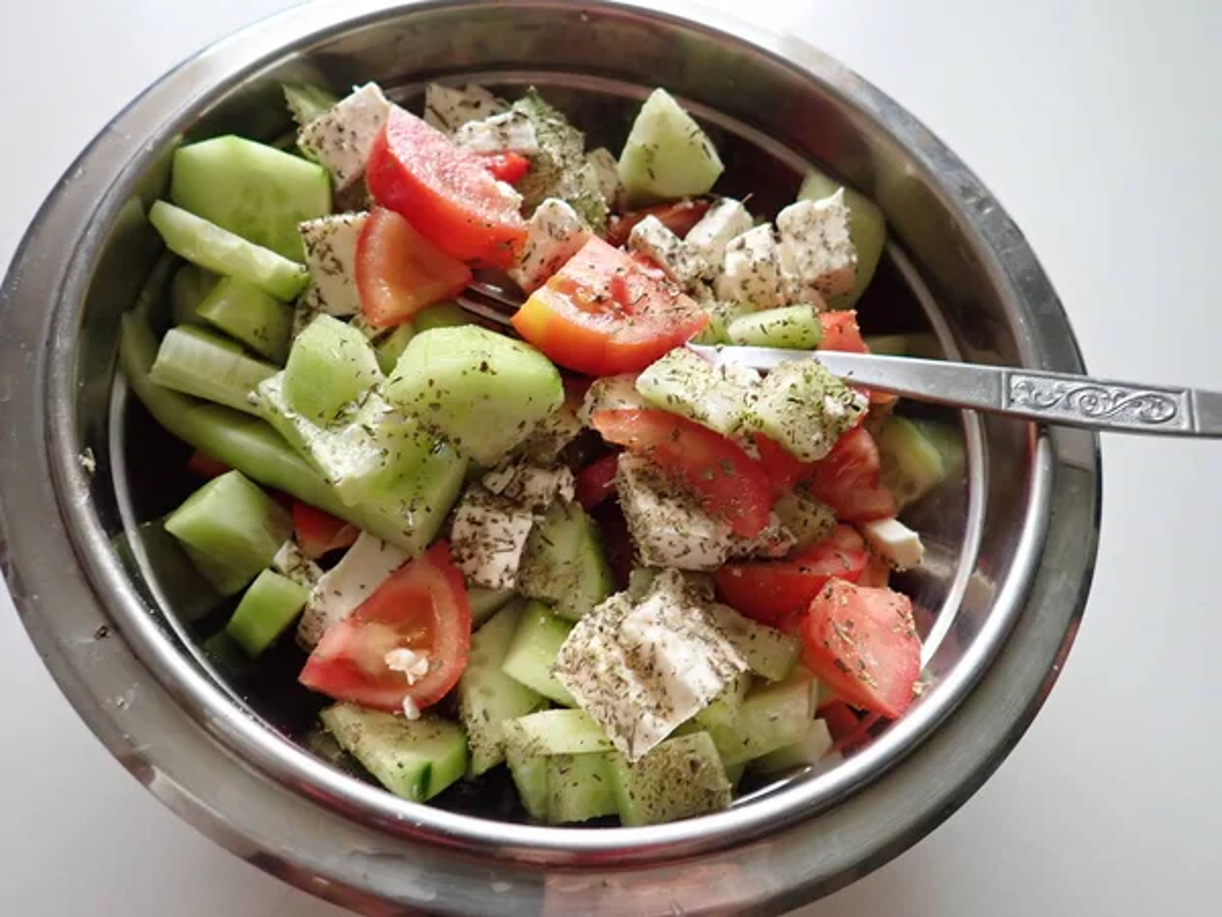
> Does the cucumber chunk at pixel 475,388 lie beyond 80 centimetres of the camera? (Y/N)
N
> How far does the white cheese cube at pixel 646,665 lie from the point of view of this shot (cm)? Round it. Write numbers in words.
thirty-seven centimetres
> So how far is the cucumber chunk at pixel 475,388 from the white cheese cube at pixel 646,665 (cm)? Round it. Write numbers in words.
seven centimetres
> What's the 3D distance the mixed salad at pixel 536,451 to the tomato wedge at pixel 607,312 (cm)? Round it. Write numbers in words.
four centimetres
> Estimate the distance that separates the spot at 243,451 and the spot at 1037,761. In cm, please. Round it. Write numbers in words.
twenty-one centimetres
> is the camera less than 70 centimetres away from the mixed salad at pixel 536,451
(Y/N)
Y
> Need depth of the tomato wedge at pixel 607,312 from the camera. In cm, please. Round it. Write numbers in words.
forty-one centimetres
